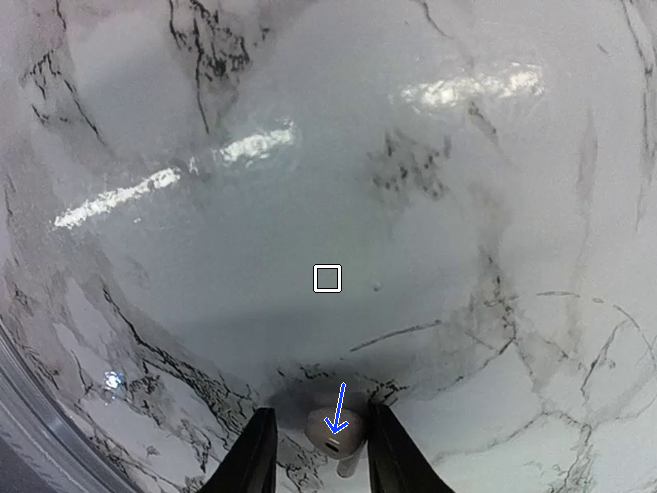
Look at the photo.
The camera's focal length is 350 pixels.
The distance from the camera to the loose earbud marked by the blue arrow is 3.4 inches.
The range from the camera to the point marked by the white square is 3.0 inches.
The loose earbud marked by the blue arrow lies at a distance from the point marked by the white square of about 1.7 inches.
